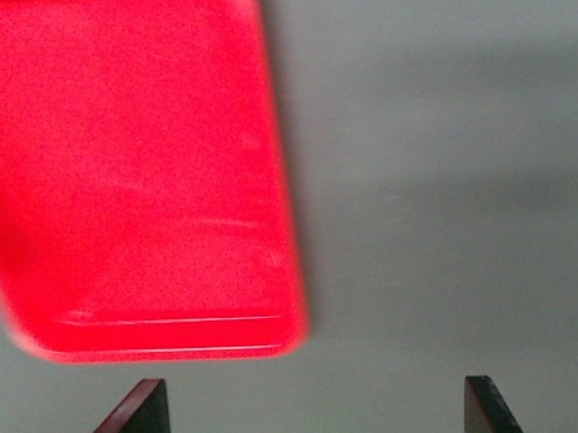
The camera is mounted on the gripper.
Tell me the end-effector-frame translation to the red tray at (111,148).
7.1in left / 3.8in up / 9.7in forward.
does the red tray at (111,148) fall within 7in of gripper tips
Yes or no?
No.
